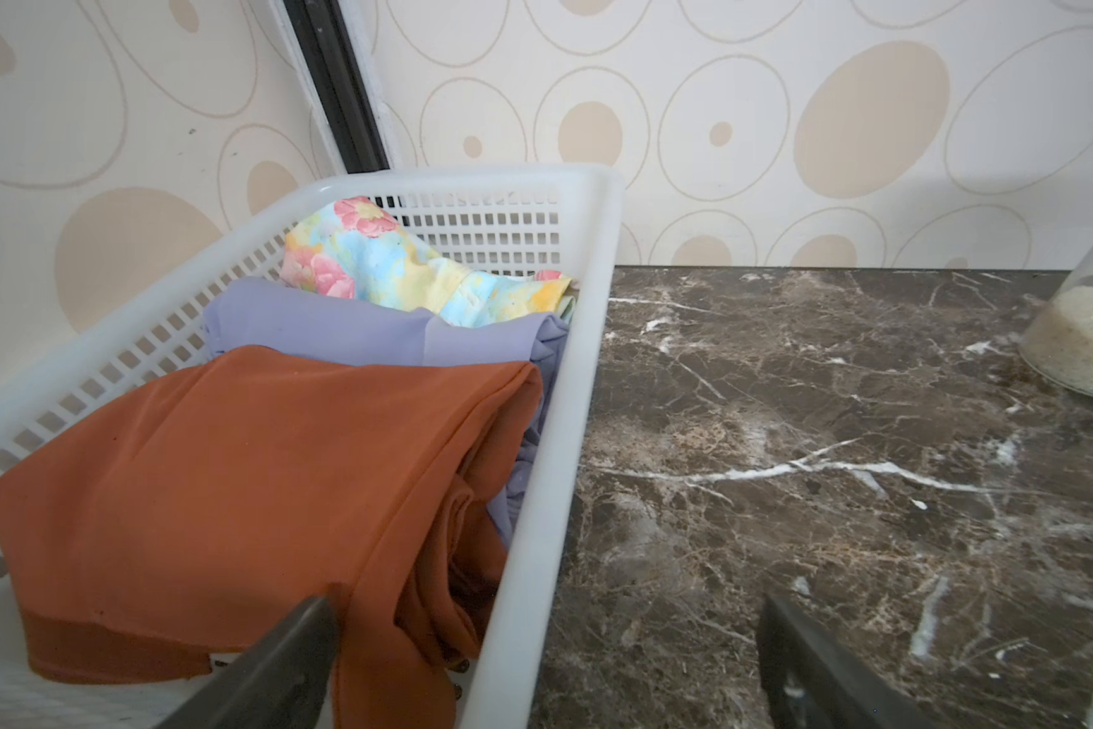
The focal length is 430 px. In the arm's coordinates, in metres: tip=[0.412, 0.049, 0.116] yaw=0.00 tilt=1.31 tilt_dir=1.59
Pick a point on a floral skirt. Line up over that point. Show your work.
Floral skirt: at (392, 262)
Spot straight below the gripper: (548, 629)
Offset right in the picture ≈ -0.107 m
Offset up in the picture ≈ 0.225 m
Picture right, in the arm's axes = (cos(yaw), sin(yaw)) = (cos(0.00), sin(0.00)) = (1.000, 0.000)
Picture up, in the arm's axes = (-sin(yaw), cos(yaw)) = (0.000, 1.000)
Move = offset right · picture right + offset up · picture up = -0.107 · (1.000, 0.000) + 0.225 · (0.000, 1.000) = (-0.107, 0.225) m
New position = tip + move = (0.412, 0.049) + (-0.107, 0.225) = (0.305, 0.274) m
Distance to move = √((-0.107)² + 0.225²) = 0.249 m
Lined up before the move (within 0.02 m)? 0.249 ≥ 0.02, so no
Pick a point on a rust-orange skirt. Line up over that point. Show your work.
Rust-orange skirt: at (242, 473)
Spot straight below the gripper: (548, 629)
Offset right in the picture ≈ -0.100 m
Offset up in the picture ≈ 0.046 m
Picture right, in the arm's axes = (cos(yaw), sin(yaw)) = (cos(0.00), sin(0.00)) = (1.000, 0.000)
Picture up, in the arm's axes = (-sin(yaw), cos(yaw)) = (0.000, 1.000)
Move = offset right · picture right + offset up · picture up = -0.100 · (1.000, 0.000) + 0.046 · (0.000, 1.000) = (-0.100, 0.046) m
New position = tip + move = (0.412, 0.049) + (-0.100, 0.046) = (0.312, 0.095) m
Distance to move = √((-0.100)² + 0.046²) = 0.110 m
Lined up before the move (within 0.02 m)? 0.110 ≥ 0.02, so no
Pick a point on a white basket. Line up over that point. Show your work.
White basket: at (584, 367)
Spot straight below the gripper: (548, 629)
Offset right in the picture ≈ 0.014 m
Offset up in the picture ≈ 0.083 m
Picture right, in the arm's axes = (cos(yaw), sin(yaw)) = (cos(0.00), sin(0.00)) = (1.000, 0.000)
Picture up, in the arm's axes = (-sin(yaw), cos(yaw)) = (0.000, 1.000)
Move = offset right · picture right + offset up · picture up = 0.014 · (1.000, 0.000) + 0.083 · (0.000, 1.000) = (0.014, 0.083) m
New position = tip + move = (0.412, 0.049) + (0.014, 0.083) = (0.426, 0.132) m
Distance to move = √(0.014² + 0.083²) = 0.084 m
Lined up before the move (within 0.02 m)? 0.084 ≥ 0.02, so no
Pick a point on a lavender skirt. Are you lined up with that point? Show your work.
Lavender skirt: at (352, 329)
Spot straight below the gripper: (548, 629)
Offset right in the picture ≈ -0.109 m
Offset up in the picture ≈ 0.152 m
Picture right, in the arm's axes = (cos(yaw), sin(yaw)) = (cos(0.00), sin(0.00)) = (1.000, 0.000)
Picture up, in the arm's axes = (-sin(yaw), cos(yaw)) = (0.000, 1.000)
Move = offset right · picture right + offset up · picture up = -0.109 · (1.000, 0.000) + 0.152 · (0.000, 1.000) = (-0.109, 0.152) m
New position = tip + move = (0.412, 0.049) + (-0.109, 0.152) = (0.303, 0.201) m
Distance to move = √((-0.109)² + 0.152²) = 0.187 m
Lined up (within 0.02 m)? 0.187 ≥ 0.02, so no
